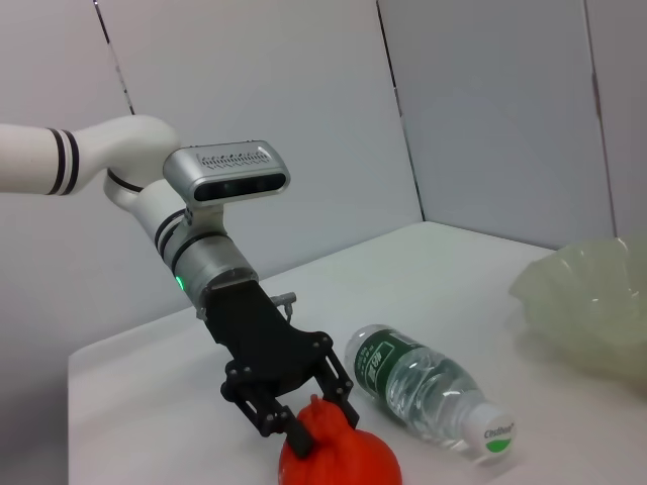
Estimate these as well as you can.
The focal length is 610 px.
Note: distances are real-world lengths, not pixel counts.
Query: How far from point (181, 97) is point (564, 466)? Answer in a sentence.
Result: Measured in 3D, the distance from point (564, 466) to point (181, 97) is 71.0 cm.
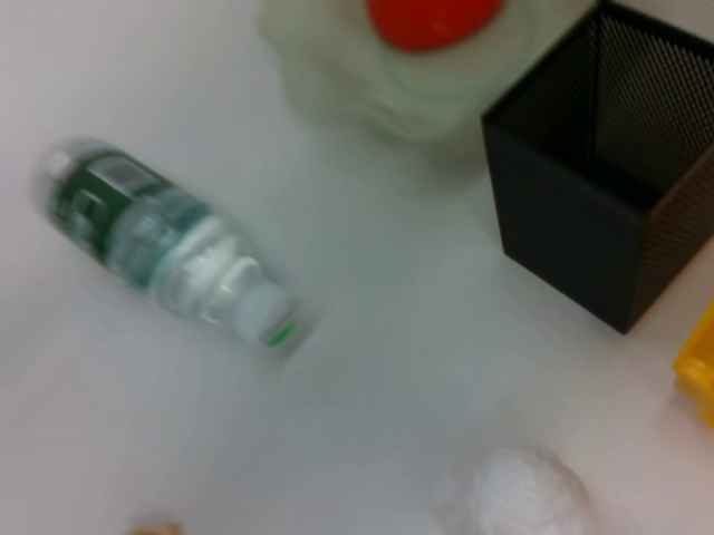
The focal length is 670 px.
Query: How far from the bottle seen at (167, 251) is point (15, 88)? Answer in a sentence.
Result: Measured in 3D, the distance from point (15, 88) to the bottle seen at (167, 251) is 27.9 cm.
